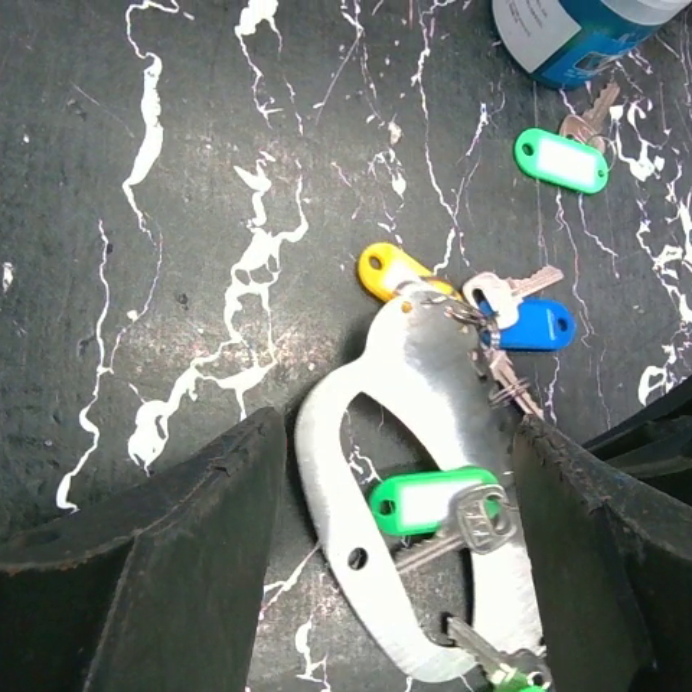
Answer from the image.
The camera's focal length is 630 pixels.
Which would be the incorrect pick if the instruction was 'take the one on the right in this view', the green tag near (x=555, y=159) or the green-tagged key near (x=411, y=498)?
the green-tagged key

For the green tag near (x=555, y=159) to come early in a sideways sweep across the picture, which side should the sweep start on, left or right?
right

